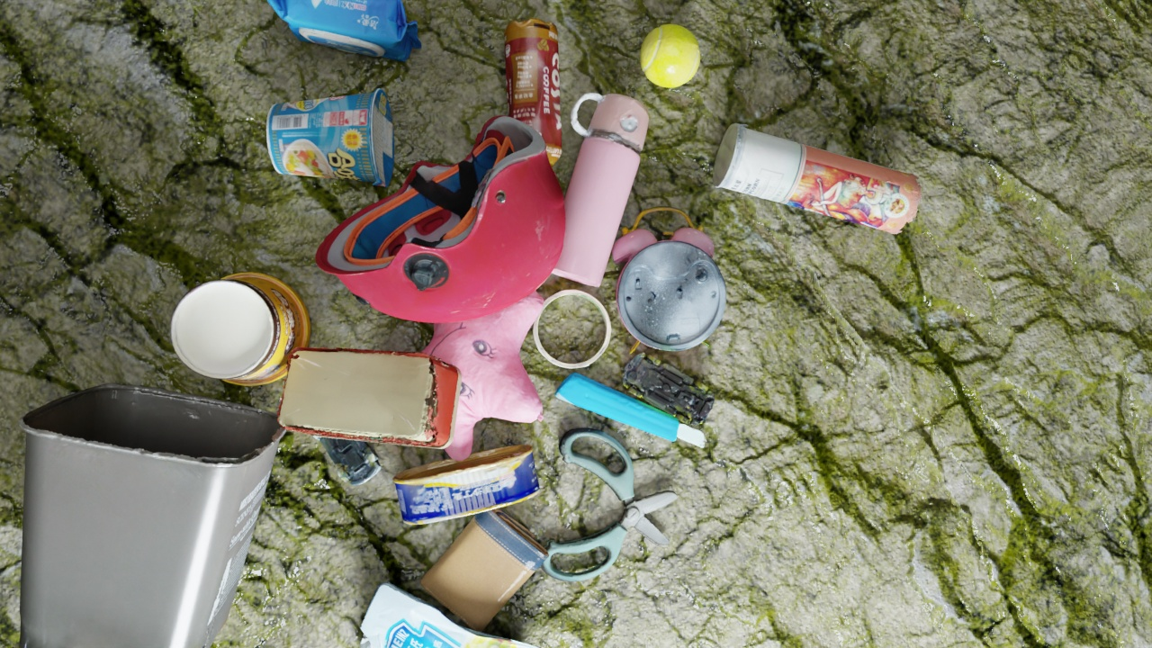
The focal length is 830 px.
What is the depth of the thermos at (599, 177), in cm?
87.8
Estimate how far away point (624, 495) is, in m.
0.899
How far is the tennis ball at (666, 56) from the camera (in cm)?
89.0
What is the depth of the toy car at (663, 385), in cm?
91.0
